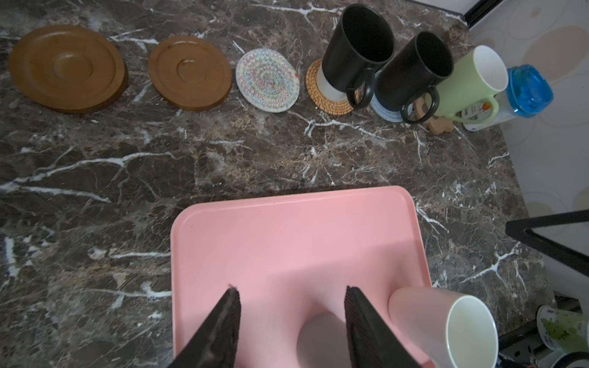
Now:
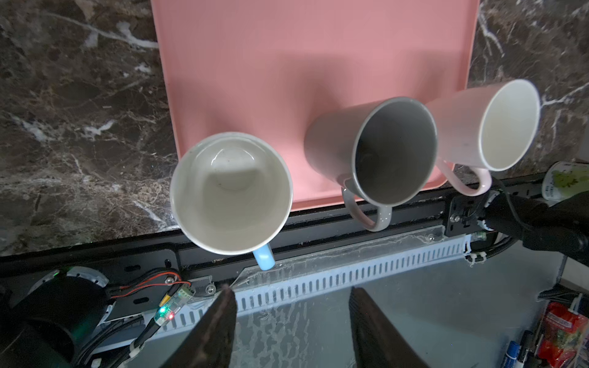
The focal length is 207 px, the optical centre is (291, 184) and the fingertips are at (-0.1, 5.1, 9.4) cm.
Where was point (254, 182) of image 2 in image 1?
out of view
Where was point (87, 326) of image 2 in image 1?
out of view
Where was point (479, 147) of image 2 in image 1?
[450, 354]
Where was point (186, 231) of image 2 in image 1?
out of view
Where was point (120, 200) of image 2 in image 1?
out of view
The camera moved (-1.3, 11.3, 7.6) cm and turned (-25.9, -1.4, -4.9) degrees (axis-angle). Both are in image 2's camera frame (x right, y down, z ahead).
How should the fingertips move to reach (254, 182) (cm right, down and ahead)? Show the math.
Same point in image 1: out of view, so can't triangulate
Estimated depth ~ 23.6 cm
Right of the camera = (x - centre x) * depth / focal length = (254 - 291) * 23.6 / 207 = -4.2 cm
Down from the camera = (y - centre y) * depth / focal length = (182 - 184) * 23.6 / 207 = -0.2 cm
From the fingertips = (right, down, depth) - fingertips = (-4.2, -0.2, 23.6) - (-0.1, 5.1, 9.4) = (-4.1, -5.3, 14.2) cm
If I closed now, would that point be between the fingertips? no
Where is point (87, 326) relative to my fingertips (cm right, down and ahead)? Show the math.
Same point in image 1: out of view, so can't triangulate
Estimated depth ~ 19.3 cm
Right of the camera ~ -19.2 cm
Down from the camera ~ 12.4 cm
From the fingertips = (right, down, depth) - fingertips = (-19.2, 12.4, 19.3) - (-0.1, 5.1, 9.4) = (-19.1, 7.3, 9.9) cm
If I closed now, would that point be between the fingertips? no
